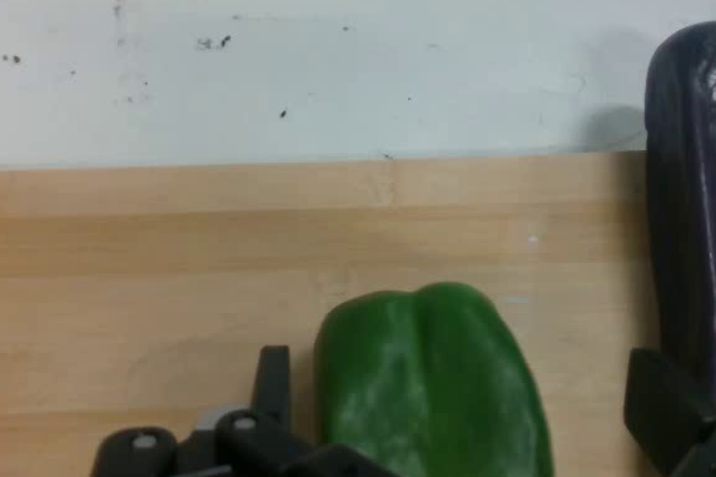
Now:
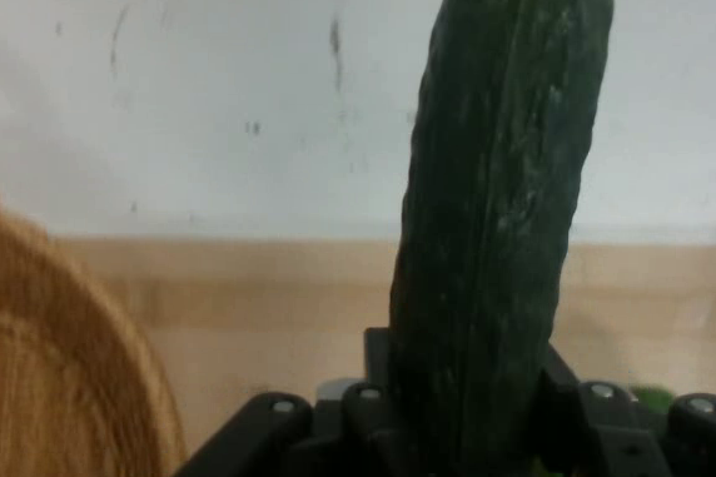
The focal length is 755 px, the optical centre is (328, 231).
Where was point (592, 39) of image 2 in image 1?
moved
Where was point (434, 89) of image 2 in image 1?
moved
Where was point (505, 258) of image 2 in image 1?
moved
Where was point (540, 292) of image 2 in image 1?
moved
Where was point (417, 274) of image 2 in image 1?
moved
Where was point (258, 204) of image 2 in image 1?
[9, 138]
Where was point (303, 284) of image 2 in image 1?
[48, 218]
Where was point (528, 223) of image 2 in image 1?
moved
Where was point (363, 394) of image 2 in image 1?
on the gripper
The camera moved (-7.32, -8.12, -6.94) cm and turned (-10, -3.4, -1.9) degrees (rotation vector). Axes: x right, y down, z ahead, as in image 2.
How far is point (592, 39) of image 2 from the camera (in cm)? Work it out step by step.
In image 1: it moved, so can't triangulate
Depth ≈ 12.7 cm
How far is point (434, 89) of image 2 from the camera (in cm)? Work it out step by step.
In image 1: it moved, so can't triangulate
Depth ≈ 13.5 cm
